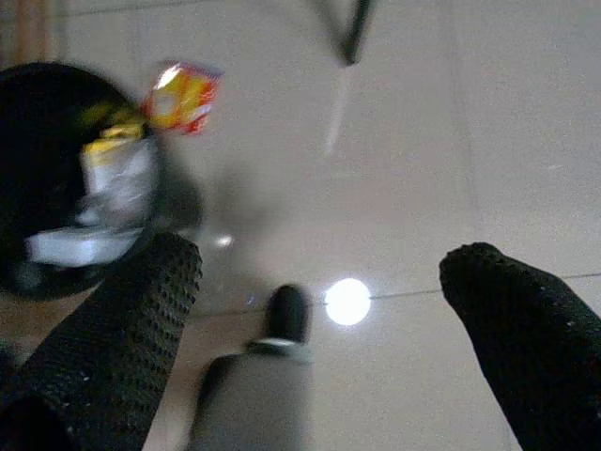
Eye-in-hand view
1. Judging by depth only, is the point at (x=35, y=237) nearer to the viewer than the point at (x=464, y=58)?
yes
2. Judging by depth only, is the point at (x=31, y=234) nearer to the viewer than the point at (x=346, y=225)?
yes
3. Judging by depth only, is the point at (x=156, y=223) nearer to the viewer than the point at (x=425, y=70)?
yes
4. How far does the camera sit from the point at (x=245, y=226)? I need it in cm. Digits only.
64.7
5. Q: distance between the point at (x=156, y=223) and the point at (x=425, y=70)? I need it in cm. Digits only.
51.4
